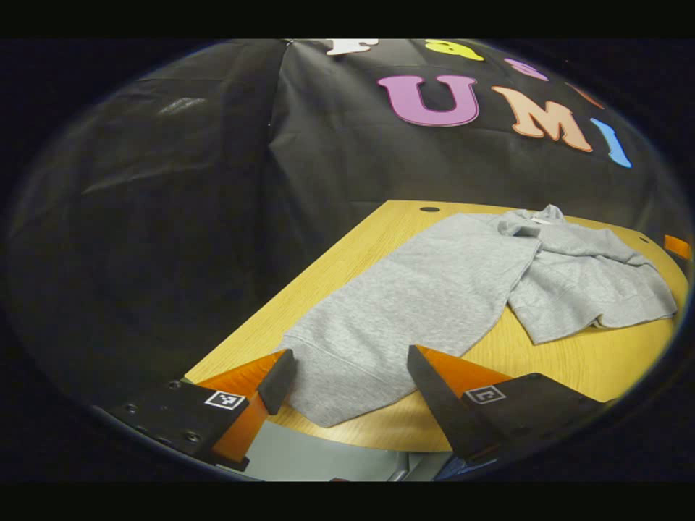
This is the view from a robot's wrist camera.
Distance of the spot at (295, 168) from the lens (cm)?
Approximately 73.4 cm
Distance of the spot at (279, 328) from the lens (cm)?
Approximately 21.4 cm
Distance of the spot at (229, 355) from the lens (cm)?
Approximately 17.5 cm
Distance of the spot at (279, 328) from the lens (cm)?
Approximately 21.6 cm
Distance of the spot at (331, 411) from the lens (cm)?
Approximately 11.9 cm
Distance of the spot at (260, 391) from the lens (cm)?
Approximately 8.6 cm
